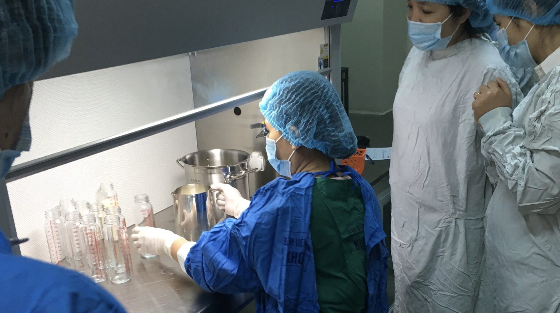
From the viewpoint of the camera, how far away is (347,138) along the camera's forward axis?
138 centimetres

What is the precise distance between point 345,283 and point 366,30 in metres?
2.03

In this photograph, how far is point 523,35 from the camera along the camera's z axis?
4.75 ft

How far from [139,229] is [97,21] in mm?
715

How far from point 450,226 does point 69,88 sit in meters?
1.28

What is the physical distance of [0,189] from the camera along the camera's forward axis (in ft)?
3.26

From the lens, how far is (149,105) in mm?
1452

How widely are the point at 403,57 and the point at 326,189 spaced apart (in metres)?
2.13

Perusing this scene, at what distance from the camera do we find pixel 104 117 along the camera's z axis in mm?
1333

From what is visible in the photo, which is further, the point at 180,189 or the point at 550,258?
the point at 180,189

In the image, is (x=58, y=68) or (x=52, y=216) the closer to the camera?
(x=58, y=68)

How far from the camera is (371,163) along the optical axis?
2.06 meters

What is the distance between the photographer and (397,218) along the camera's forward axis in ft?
5.99

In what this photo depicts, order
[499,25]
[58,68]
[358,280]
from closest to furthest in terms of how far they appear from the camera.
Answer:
[58,68] < [358,280] < [499,25]

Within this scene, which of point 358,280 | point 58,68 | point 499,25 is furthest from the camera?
point 499,25

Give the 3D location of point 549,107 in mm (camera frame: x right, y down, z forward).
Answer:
(731, -132, 1300)

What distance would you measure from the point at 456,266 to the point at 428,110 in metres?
0.55

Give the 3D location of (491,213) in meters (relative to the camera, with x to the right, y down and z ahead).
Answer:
(0.68, 0.18, 1.53)

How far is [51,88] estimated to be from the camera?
121cm

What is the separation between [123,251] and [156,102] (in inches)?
18.2

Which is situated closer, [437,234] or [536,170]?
[536,170]

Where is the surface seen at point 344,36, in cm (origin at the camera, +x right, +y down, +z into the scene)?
(40, -74, 301)

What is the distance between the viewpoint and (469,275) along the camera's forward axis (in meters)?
1.68
